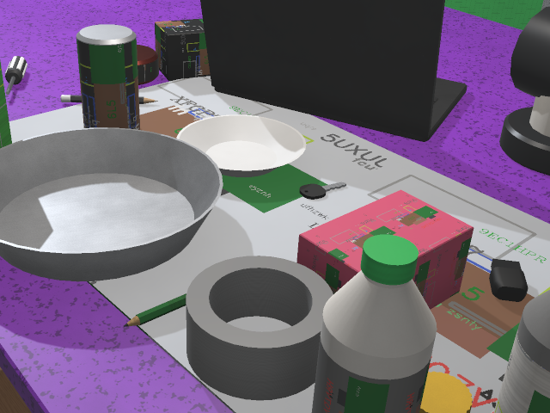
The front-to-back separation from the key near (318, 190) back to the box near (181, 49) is 0.25 meters.
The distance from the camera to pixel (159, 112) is 0.93 meters.
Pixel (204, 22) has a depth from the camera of 0.93 meters.
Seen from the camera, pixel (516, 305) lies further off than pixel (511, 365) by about 0.17 meters.
